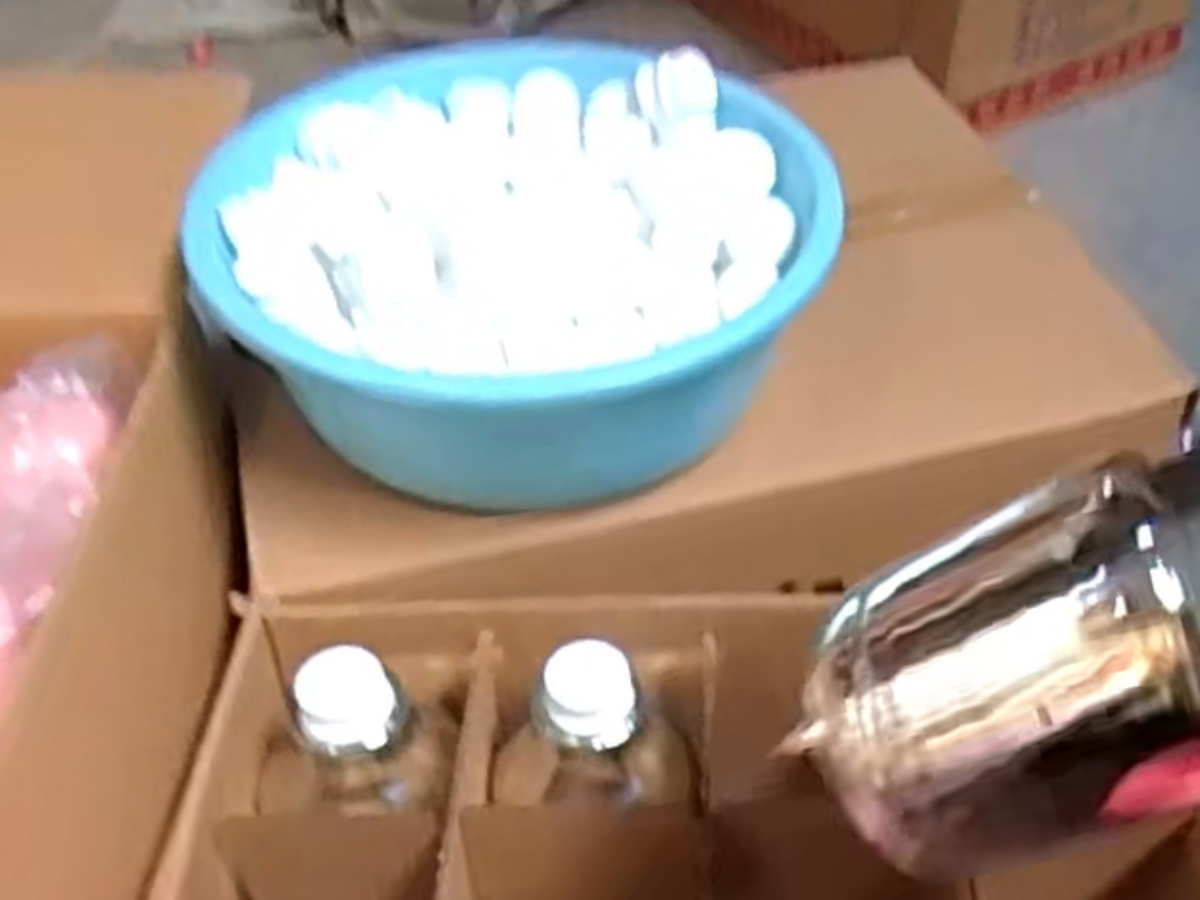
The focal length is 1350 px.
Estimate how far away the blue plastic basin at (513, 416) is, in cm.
85.6
